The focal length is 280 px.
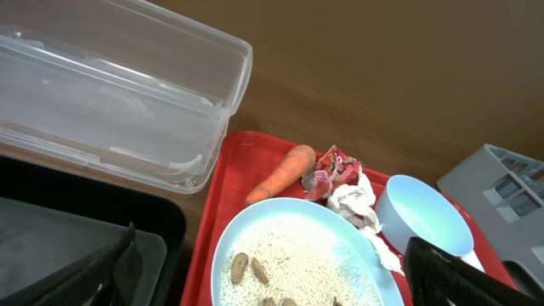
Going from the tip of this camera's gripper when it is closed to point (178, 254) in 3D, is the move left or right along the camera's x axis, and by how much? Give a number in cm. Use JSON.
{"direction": "left", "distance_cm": 7.2}

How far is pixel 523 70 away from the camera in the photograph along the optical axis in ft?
1.873

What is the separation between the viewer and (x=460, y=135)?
67.7 centimetres

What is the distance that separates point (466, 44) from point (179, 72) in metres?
0.547

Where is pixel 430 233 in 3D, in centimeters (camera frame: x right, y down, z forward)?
(21.8, 11.0, 37.8)

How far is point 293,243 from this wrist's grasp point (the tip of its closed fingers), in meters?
0.194

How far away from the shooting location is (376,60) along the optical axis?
1.866 feet

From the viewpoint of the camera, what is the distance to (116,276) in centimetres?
8.2

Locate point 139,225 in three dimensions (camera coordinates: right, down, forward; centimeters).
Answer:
(-11.4, 6.2, 23.6)

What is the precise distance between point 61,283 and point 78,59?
42.9 cm

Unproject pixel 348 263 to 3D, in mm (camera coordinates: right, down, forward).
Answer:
(78, 114, 285)

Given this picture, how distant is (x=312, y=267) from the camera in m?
0.267

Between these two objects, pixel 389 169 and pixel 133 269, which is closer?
pixel 133 269

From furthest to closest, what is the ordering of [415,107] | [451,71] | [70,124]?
[415,107]
[451,71]
[70,124]

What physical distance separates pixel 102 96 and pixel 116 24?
0.184 m

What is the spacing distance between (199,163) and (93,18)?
9.82 inches

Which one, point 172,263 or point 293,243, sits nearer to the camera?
point 172,263

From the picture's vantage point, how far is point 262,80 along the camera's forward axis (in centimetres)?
55.1

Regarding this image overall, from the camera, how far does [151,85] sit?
0.221m

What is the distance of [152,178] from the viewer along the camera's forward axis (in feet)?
0.921

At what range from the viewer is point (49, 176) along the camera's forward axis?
0.679ft

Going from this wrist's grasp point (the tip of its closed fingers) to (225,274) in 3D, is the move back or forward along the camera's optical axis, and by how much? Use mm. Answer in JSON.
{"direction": "forward", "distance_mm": 136}

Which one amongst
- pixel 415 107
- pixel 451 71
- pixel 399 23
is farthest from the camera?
pixel 415 107

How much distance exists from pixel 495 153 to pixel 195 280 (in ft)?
1.715

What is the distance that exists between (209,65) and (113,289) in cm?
34.8

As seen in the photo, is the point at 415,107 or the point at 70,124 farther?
the point at 415,107

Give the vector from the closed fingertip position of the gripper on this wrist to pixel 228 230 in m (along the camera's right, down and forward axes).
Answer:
(-0.039, 0.036, 0.153)
